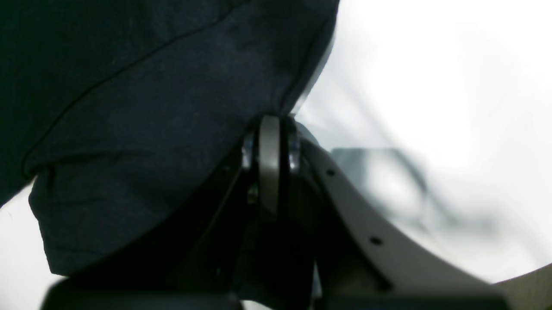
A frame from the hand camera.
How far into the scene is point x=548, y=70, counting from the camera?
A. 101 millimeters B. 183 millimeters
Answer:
A
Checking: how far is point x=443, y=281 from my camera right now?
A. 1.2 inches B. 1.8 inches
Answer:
B
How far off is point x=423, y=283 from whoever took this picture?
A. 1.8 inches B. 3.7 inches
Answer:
A
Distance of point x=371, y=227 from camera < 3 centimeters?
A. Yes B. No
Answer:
B
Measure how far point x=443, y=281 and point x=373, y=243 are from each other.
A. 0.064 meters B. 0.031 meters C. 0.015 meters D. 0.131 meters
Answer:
C
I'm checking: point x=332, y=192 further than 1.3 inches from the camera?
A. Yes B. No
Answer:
A
